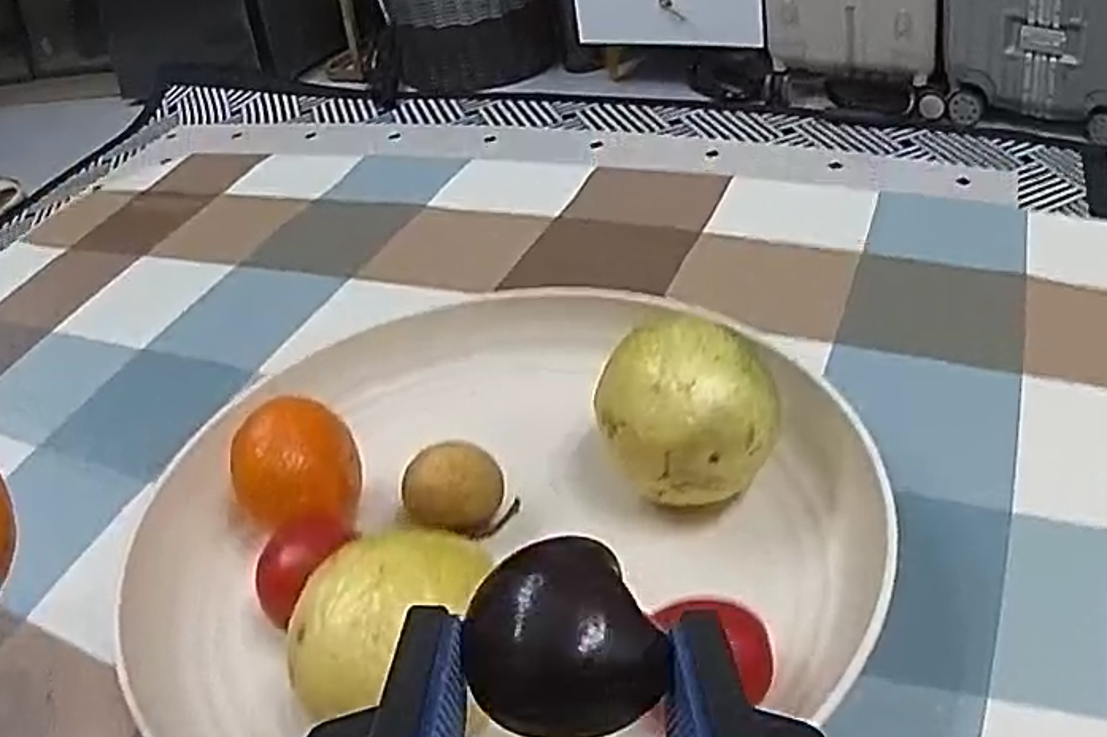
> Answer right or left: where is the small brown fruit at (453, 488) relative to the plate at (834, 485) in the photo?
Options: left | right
left
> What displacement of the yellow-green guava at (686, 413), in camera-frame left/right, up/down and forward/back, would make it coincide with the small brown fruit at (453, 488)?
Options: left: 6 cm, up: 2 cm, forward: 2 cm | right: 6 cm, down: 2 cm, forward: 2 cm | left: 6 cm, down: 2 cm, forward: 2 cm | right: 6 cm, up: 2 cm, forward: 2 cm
left: 6 cm, down: 2 cm, forward: 2 cm
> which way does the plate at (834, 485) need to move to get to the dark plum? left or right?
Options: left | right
left
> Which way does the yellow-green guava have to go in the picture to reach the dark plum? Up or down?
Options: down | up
down
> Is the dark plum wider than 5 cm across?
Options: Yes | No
No
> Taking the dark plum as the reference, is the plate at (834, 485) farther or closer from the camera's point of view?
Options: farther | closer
farther
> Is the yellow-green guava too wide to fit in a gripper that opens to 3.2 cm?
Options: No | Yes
Yes
